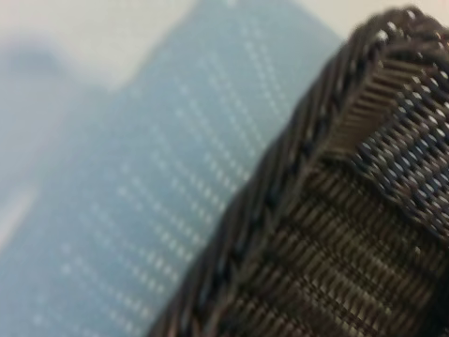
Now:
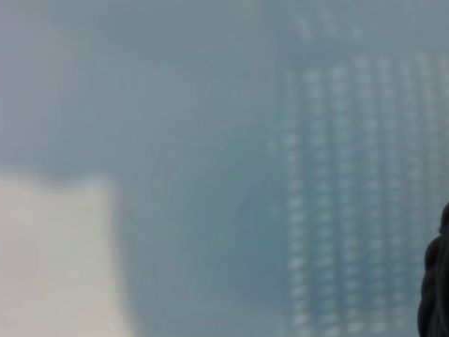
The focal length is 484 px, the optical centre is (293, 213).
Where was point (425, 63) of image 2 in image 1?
[129, 260]
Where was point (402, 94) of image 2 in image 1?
[118, 297]
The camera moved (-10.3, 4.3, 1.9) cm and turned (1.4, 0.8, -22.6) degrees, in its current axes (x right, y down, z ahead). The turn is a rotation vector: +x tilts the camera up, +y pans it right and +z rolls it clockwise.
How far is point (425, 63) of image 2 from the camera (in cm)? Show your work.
Match in image 1: (129, 260)
Lens distortion: small
Corrected for the turn = (129, 260) rotated by (-1.4, -0.8, 22.6) degrees = (114, 203)
Shift in x = 114 − 425 = -311 px
Pixels from centre = 114 − 293 = -179 px
Depth = (focal length × move right − pixels from centre × move ahead) ÷ shift = (484 × (-10.3) − (-179) × 1.9) ÷ (-311) = (-4985.2 − (-340.1)) ÷ (-311) = -4645.1 ÷ (-311) = 14.9 cm
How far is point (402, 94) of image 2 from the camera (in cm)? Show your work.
Match in image 1: (118, 297)
Lens distortion: small
Corrected for the turn = (118, 297) rotated by (-1.4, -0.8, 22.6) degrees = (89, 234)
Shift in x = 89 − 402 = -313 px
Pixels from centre = 89 − 293 = -204 px
Depth = (focal length × move right − pixels from centre × move ahead) ÷ shift = (484 × (-10.3) − (-204) × 1.9) ÷ (-313) = (-4985.2 − (-387.6)) ÷ (-313) = -4597.6 ÷ (-313) = 14.7 cm
